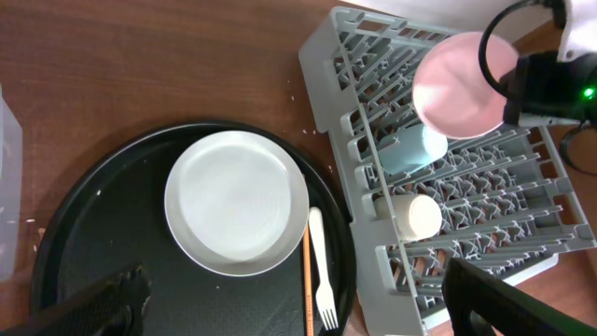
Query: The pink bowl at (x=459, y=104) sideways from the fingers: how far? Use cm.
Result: 20.7 centimeters right
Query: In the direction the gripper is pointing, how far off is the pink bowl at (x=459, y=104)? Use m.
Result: 0.315 meters
